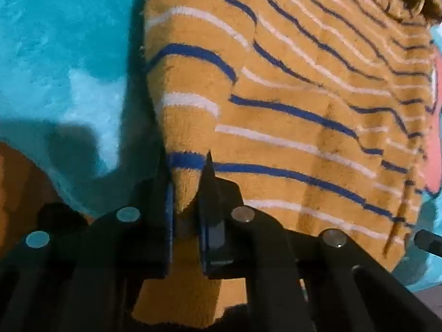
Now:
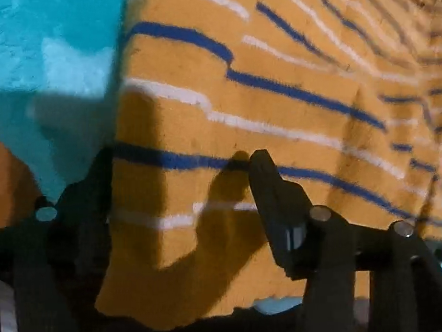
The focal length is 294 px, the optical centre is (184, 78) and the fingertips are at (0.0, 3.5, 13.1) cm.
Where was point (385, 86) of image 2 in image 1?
[357, 98]
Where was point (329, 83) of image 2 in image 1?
[304, 98]
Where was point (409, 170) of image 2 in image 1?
[381, 171]
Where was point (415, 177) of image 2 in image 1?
[389, 177]
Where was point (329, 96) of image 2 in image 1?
[305, 109]
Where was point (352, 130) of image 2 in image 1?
[324, 137]
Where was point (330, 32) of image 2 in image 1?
[305, 55]
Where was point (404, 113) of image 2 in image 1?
[375, 121]
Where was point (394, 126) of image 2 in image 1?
[365, 133]
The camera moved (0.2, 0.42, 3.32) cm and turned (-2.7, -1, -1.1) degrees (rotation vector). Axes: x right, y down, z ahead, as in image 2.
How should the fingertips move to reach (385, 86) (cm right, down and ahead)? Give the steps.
Same point in image 1: (357, 98)
Lens distortion: too large to triangulate
Estimated depth ≈ 17.6 cm
Right of the camera ≈ 14.4 cm
Down from the camera ≈ 0.5 cm
Offset = (right, down, depth) − fingertips = (14.4, 0.5, 17.6) − (0.0, 3.5, 13.1) = (14.4, -3.0, 4.5) cm
Would the fingertips close on that exact spot? no
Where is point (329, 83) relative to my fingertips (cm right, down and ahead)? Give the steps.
Same point in image 1: (304, 98)
Lens distortion: too large to triangulate
Estimated depth ≈ 14.1 cm
Right of the camera ≈ 7.6 cm
Down from the camera ≈ 0.2 cm
Offset = (right, down, depth) − fingertips = (7.6, 0.2, 14.1) − (0.0, 3.5, 13.1) = (7.6, -3.3, 1.0) cm
Would the fingertips close on that exact spot? no
